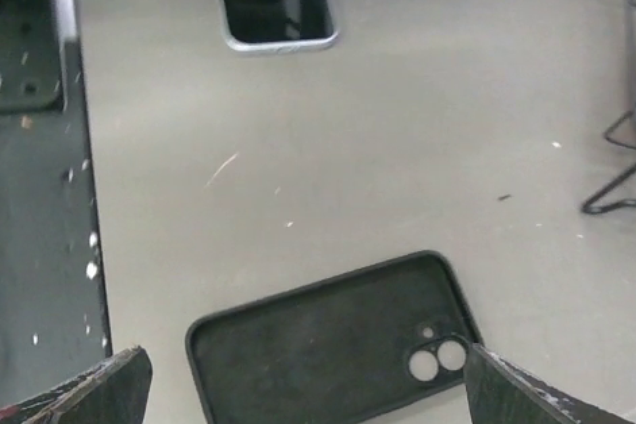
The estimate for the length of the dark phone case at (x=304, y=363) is 15.2 cm.
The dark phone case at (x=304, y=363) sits 27.8 cm from the camera.
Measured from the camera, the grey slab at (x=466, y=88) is 34.2 cm away.
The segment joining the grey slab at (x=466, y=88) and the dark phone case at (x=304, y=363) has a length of 20.8 cm.
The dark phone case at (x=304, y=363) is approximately 7.6 cm in width.
